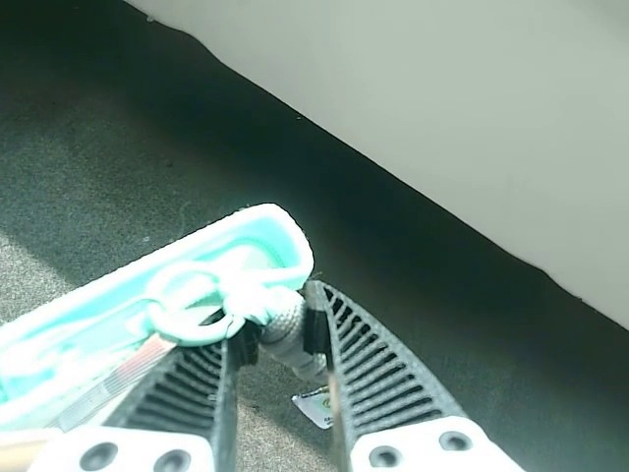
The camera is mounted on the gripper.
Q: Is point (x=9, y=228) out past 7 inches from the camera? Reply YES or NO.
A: YES.
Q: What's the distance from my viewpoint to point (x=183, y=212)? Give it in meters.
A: About 0.297 meters.
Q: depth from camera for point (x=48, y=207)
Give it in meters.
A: About 0.277 meters.
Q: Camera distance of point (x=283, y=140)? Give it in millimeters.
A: About 339 millimeters.
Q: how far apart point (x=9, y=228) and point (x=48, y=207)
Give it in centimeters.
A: About 2.4 centimeters.
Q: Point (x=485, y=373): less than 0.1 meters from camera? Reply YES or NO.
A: NO.
